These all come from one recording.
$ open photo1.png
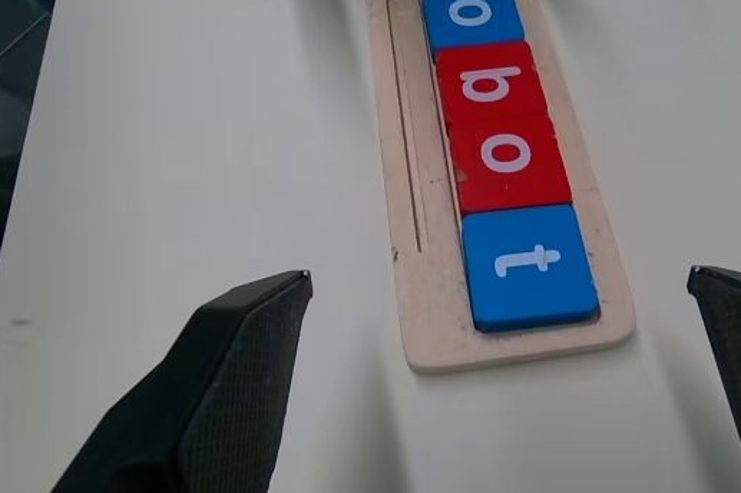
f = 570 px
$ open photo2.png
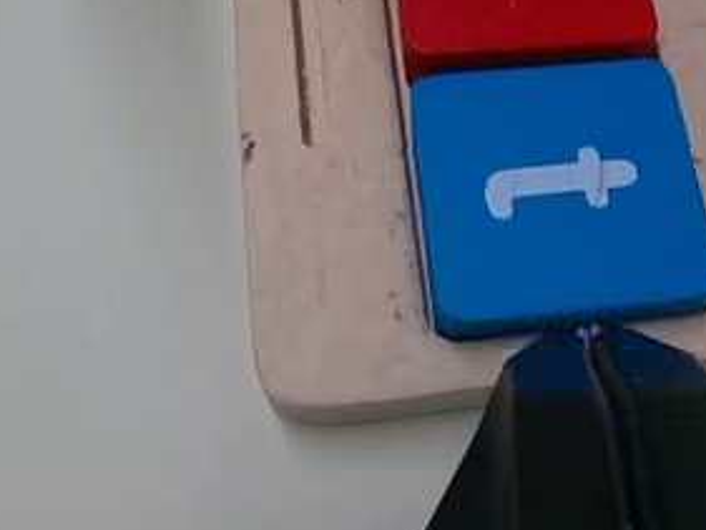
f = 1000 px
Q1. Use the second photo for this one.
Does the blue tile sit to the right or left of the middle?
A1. Right.

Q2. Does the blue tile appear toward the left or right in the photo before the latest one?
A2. Right.

